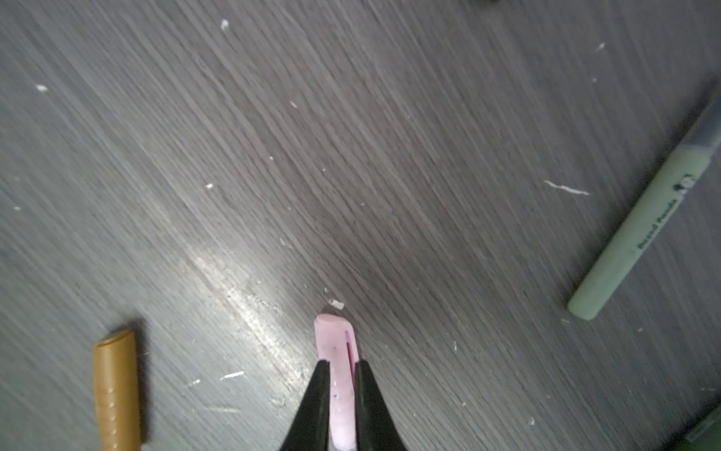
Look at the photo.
Query: From the camera, how far is the surface at (227, 276)? Roughly is fine.
Result: Close to 111mm.
Query: camera to the surface at (394, 44) distance pls
Roughly is fine.
Result: Approximately 102mm.
Query: I want to know how far the surface at (623, 236) is from the camera. Roughly is fine.
Result: Its depth is about 115mm.
Query: Find the distance between the surface at (623, 236) and the surface at (346, 339). Roughly is fine.
Result: Just about 133mm.
Query: Estimate how far from the lens the surface at (632, 106) is. Roughly is fine.
Result: Estimated at 113mm.
Query: Report the depth value at the surface at (165, 31). Roughly is fine.
Result: 96mm or so.
